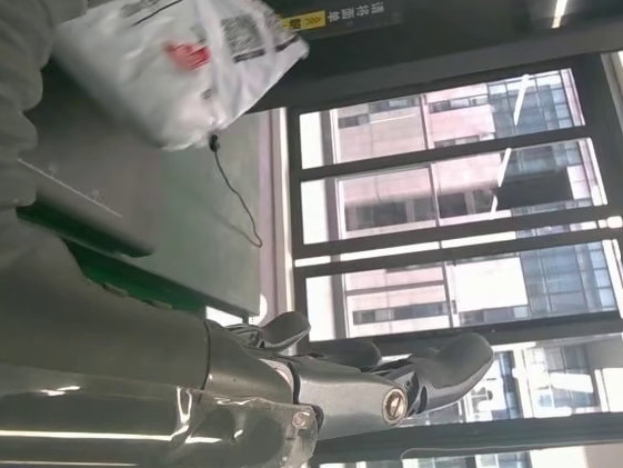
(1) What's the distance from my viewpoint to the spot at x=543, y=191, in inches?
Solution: 131.7 in
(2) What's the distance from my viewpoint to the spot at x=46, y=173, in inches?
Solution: 15.8 in
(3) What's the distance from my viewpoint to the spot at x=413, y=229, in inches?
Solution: 141.8 in
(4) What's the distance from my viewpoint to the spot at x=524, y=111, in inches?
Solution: 142.0 in
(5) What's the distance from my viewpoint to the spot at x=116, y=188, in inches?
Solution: 19.0 in
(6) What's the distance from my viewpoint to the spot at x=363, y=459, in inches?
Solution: 126.4 in
